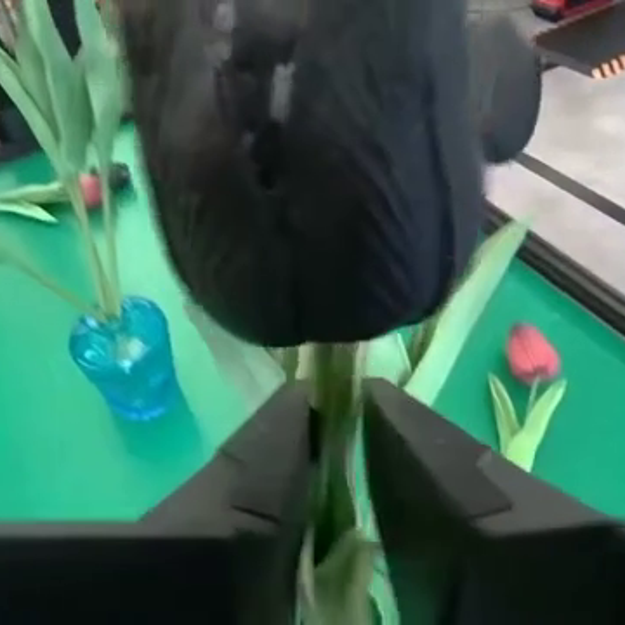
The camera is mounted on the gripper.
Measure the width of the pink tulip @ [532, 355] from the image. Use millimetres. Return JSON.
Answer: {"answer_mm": 33}
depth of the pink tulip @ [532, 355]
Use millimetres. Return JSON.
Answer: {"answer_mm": 422}
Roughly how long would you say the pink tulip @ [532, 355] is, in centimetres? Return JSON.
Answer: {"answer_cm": 4.6}
